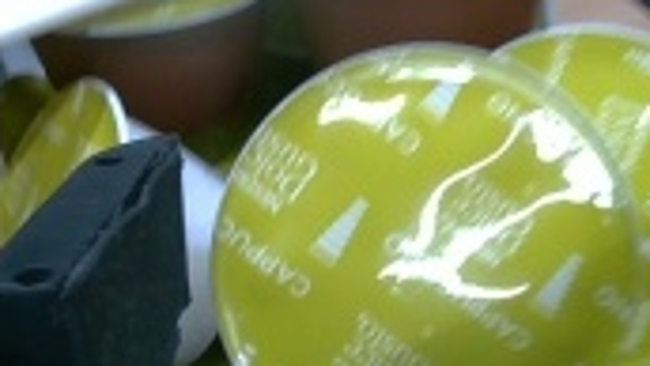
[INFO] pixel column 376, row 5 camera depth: 5 inches.
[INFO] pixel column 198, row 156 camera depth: 6 inches.
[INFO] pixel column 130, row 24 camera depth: 5 inches.
